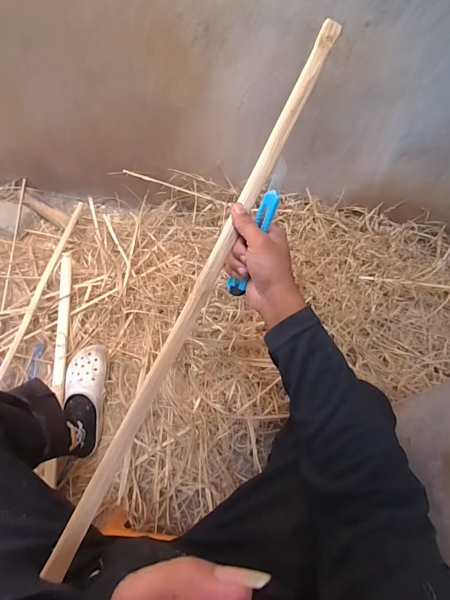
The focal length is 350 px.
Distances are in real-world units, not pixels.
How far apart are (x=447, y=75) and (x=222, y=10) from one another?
17.14 inches

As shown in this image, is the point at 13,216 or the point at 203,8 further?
the point at 13,216

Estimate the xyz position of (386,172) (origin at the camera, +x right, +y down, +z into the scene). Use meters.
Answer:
(0.387, -0.311, 0.883)

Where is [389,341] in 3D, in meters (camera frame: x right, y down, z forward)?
(0.407, 0.104, 0.916)

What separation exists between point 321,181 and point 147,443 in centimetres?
78.4

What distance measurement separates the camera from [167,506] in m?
0.72

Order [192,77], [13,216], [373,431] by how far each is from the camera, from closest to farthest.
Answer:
1. [373,431]
2. [192,77]
3. [13,216]

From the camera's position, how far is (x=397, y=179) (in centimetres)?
89.6

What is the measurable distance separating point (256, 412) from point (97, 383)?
1.242ft

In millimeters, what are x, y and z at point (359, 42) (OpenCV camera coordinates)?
(241, -467, 652)

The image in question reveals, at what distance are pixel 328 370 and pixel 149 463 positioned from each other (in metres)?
0.58

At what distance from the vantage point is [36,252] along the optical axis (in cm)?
107.7

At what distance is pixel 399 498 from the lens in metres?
0.33

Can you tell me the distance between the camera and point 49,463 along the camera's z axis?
76.3 centimetres

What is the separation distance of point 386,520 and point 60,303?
849mm

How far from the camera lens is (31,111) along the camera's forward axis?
2.983 feet

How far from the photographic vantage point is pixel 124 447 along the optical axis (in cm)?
41.0

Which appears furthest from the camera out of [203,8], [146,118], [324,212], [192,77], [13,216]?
[13,216]

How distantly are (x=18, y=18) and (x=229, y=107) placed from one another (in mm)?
483

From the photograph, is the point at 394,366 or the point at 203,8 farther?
the point at 394,366

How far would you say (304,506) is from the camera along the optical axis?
411mm

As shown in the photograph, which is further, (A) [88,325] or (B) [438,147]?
(A) [88,325]

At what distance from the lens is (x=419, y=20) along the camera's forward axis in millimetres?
610
